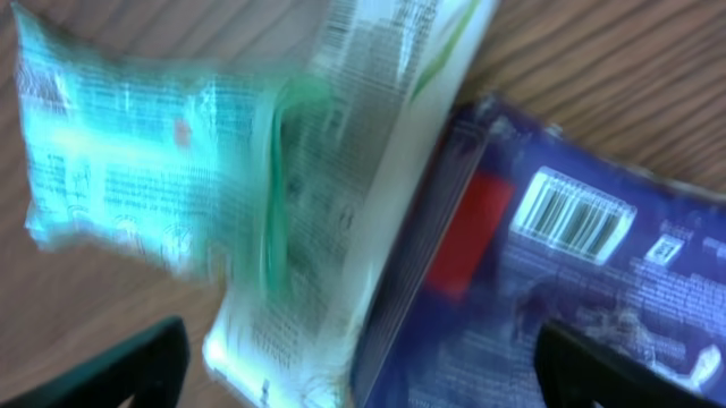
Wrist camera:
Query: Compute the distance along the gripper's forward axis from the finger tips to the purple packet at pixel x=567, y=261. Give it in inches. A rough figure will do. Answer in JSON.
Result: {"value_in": 1}
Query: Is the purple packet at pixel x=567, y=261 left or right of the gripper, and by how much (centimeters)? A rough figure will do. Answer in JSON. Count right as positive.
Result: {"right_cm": 7}
